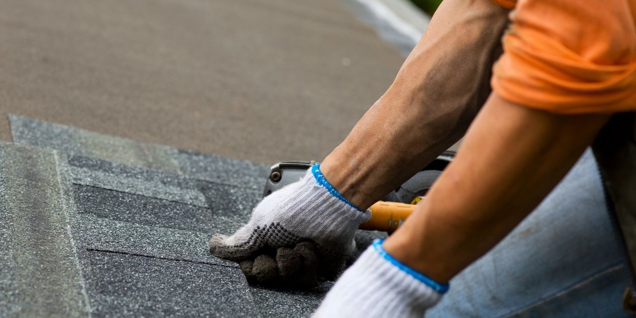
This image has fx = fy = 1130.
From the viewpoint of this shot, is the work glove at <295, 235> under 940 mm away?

No

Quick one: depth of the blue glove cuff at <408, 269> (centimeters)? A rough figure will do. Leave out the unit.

104

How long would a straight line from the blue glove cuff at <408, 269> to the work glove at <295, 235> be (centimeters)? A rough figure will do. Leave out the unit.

27

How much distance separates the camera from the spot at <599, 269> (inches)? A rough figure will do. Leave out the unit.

47

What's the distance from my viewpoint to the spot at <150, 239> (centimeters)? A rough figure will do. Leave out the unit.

132

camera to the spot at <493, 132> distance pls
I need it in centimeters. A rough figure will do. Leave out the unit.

99

